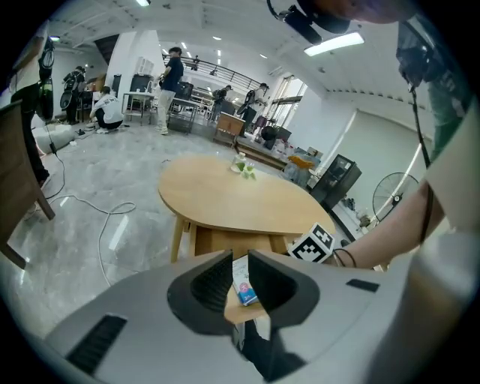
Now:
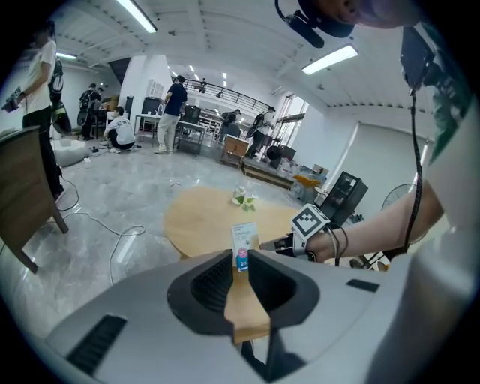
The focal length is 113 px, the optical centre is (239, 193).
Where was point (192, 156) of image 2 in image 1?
[183, 134]
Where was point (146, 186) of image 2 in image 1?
[136, 163]
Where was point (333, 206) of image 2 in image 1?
[325, 189]
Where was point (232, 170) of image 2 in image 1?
[225, 149]
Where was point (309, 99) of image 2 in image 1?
[308, 81]
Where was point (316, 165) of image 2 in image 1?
[311, 147]
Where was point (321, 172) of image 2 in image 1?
[315, 154]
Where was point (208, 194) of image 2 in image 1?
[205, 161]
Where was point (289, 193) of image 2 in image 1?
[283, 174]
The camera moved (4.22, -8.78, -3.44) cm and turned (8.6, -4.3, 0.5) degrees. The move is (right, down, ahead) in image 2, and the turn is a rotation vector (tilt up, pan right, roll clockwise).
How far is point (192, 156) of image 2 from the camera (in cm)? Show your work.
In image 1: (183, 134)
Lens distortion: too large to triangulate
Estimated depth ≈ 276.9 cm
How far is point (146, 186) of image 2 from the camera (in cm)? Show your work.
In image 1: (136, 163)
Lens distortion: too large to triangulate
Estimated depth ≈ 115.7 cm
